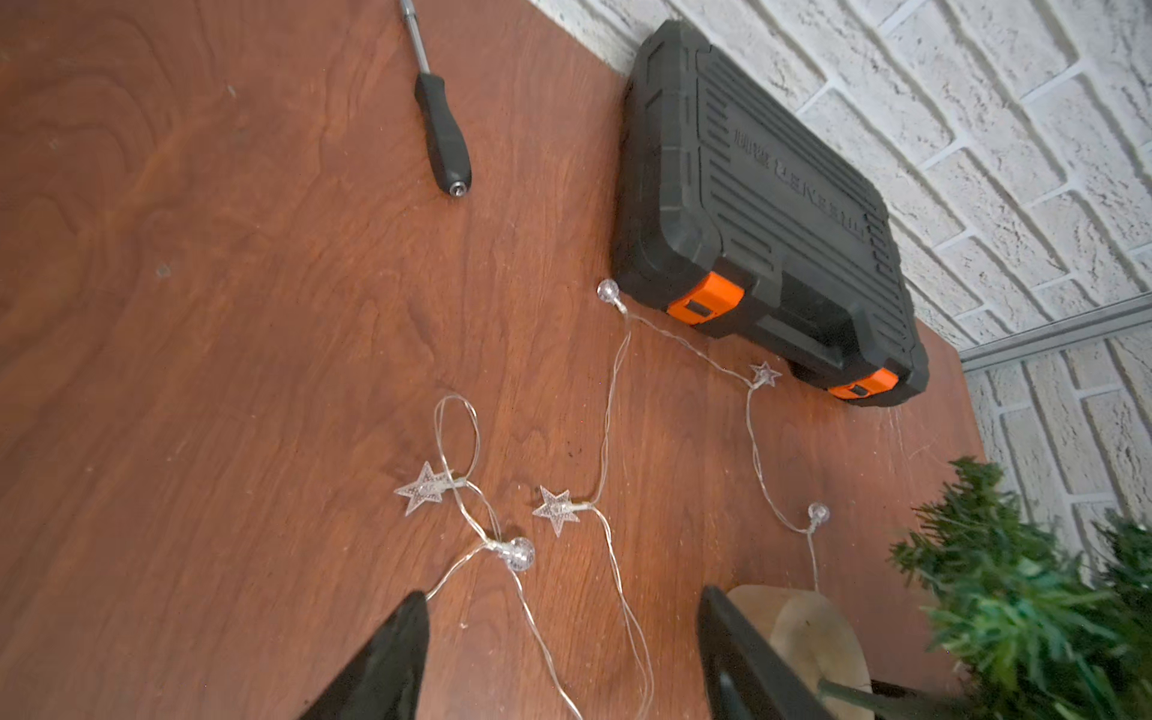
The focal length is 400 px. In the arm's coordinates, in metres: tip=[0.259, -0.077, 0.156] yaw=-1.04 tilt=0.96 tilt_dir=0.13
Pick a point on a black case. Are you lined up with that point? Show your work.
Black case: at (741, 198)
Where the gripper would land if lowered vertically: (434, 572)
Error right in the image ≈ 0.200 m
Error up in the image ≈ 0.260 m
Image right, in the arm's axes = (cos(yaw), sin(yaw)) = (cos(-1.04), sin(-1.04)) = (0.506, -0.862)
Image up, in the arm's axes = (-sin(yaw), cos(yaw)) = (0.862, 0.506)
Move = error right × image right + error up × image up = 0.200 × (0.506, -0.862) + 0.260 × (0.862, 0.506) = (0.325, -0.041) m
Goal = tip + move = (0.259, -0.077) + (0.325, -0.041) = (0.584, -0.118) m
Distance to move = √(0.325² + (-0.041)²) = 0.328 m
Lined up (within 0.02 m)? 0.328 ≥ 0.02, so no
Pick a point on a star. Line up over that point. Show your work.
Star: at (558, 508)
Where the gripper would land if lowered vertically: (434, 572)
Error right in the image ≈ 0.071 m
Error up in the image ≈ 0.032 m
Image right, in the arm's axes = (cos(yaw), sin(yaw)) = (cos(-1.04), sin(-1.04)) = (0.506, -0.862)
Image up, in the arm's axes = (-sin(yaw), cos(yaw)) = (0.862, 0.506)
Move = error right × image right + error up × image up = 0.071 × (0.506, -0.862) + 0.032 × (0.862, 0.506) = (0.064, -0.045) m
Goal = tip + move = (0.259, -0.077) + (0.064, -0.045) = (0.323, -0.122) m
Distance to move = √(0.064² + (-0.045)²) = 0.078 m
Lined up already (within 0.02 m)? 0.078 ≥ 0.02, so no
